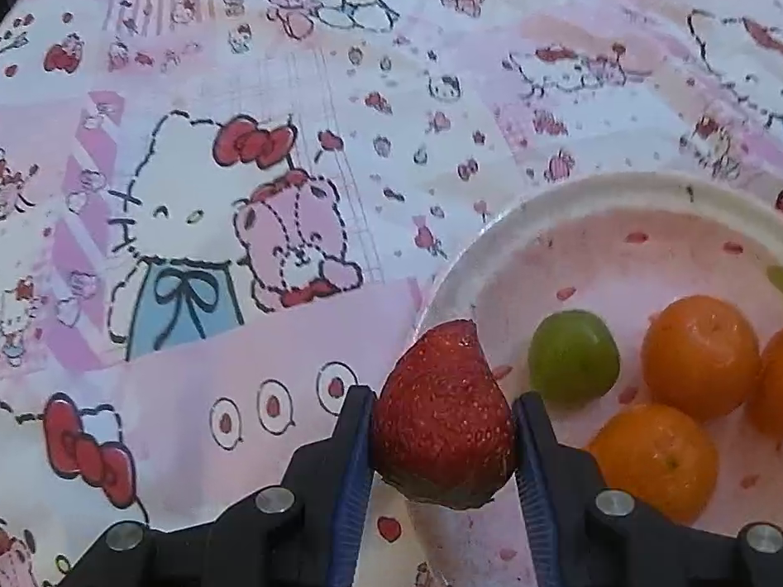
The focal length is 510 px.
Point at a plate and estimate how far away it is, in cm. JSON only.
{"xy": [625, 244], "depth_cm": 20.0}
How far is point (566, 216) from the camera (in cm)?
19.4
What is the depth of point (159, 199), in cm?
20.5
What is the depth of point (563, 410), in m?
0.170
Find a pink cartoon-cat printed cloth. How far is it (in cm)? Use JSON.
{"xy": [193, 192], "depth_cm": 20.7}
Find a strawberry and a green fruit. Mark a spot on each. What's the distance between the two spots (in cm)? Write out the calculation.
Strawberry: at (441, 427), depth ~ 10.0 cm
Green fruit: at (574, 352), depth ~ 16.2 cm
Difference across the image ~ 4.4 cm
Depth difference = 16.2 - 10.0 = 6.2 cm
Total distance = sqrt(difference across the image**2 + depth difference**2) = sqrt(4.4**2 + 6.2**2) = 7.6 cm
